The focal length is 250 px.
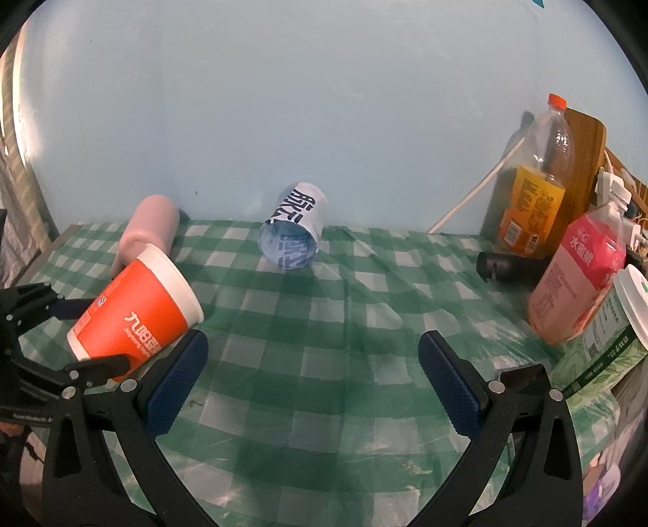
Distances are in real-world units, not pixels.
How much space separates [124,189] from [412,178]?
49.6cm

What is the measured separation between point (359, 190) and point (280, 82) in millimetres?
187

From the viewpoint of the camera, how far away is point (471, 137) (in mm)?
269

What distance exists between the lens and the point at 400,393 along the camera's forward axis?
0.573 feet

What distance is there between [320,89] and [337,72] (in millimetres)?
32

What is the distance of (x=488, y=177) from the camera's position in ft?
0.977

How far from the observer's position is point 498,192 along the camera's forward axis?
0.310 meters

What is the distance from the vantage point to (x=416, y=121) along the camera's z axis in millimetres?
270

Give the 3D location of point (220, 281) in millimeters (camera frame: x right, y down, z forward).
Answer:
(-109, 20, 276)

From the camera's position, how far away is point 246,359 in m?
0.200

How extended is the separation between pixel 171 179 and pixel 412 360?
1.367ft

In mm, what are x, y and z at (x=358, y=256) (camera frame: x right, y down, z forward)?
(56, -10, 315)

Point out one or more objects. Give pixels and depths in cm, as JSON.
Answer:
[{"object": "desk", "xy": [344, 324], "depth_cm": 23.2}]

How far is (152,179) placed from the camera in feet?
1.118

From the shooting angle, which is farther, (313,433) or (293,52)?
(293,52)

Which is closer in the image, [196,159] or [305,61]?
[305,61]

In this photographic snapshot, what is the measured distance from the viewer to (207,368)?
189mm

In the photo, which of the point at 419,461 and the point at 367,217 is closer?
the point at 419,461
